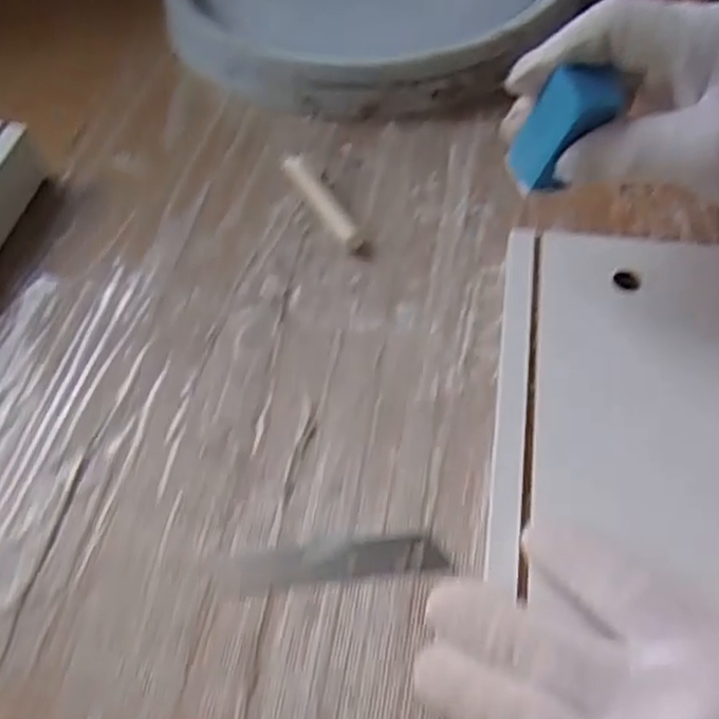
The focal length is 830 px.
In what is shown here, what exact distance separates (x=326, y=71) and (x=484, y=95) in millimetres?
104

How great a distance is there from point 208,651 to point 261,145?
0.313 meters

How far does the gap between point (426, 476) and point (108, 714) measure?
16.2 cm

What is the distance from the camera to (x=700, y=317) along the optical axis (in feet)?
1.409

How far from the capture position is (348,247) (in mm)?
457

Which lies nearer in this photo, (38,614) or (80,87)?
(38,614)

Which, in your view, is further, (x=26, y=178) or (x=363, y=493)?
(x=26, y=178)

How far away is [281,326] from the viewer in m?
0.433

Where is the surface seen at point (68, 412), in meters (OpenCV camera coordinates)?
(-0.144, 0.026, 0.406)

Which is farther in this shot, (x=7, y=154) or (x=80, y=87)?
(x=80, y=87)

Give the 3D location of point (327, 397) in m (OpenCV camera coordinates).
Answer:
(-0.016, 0.018, 0.405)

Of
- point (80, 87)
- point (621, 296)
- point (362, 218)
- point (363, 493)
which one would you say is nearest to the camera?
point (363, 493)

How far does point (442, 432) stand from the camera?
1.287ft

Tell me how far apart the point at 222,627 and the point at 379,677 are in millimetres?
66

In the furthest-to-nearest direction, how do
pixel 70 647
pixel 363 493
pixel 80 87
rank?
1. pixel 80 87
2. pixel 363 493
3. pixel 70 647

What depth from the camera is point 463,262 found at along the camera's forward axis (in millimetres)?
453

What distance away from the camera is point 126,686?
1.068ft

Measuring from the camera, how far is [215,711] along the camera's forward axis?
0.323m

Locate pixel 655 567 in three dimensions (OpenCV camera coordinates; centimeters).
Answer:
(10.7, 7.5, 31.0)

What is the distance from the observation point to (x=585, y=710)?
28.2 centimetres

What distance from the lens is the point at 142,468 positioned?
0.386 metres

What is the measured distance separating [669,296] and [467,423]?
127 mm

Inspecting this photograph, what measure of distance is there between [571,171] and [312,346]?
15.3 cm
